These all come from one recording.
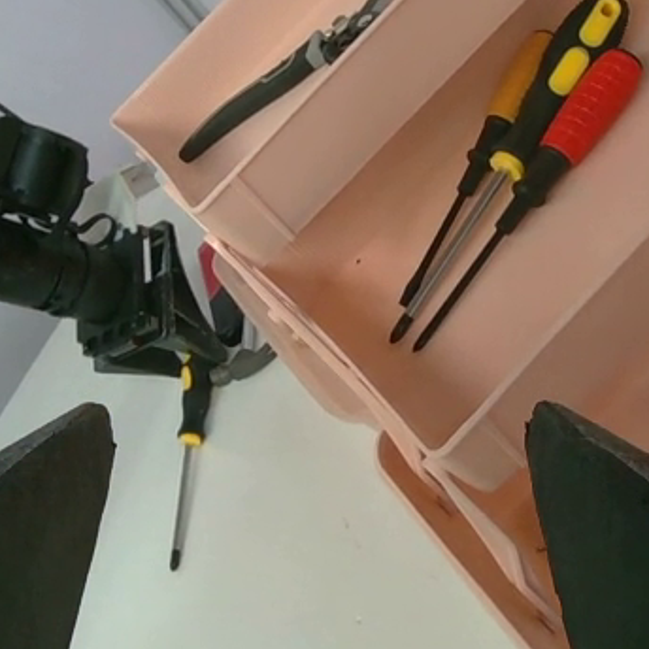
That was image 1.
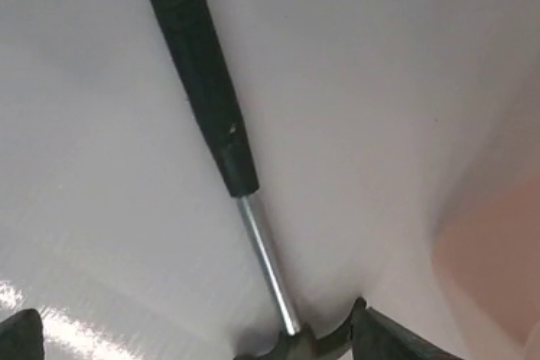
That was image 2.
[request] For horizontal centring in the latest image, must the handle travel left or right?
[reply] right
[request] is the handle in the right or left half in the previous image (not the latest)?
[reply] right
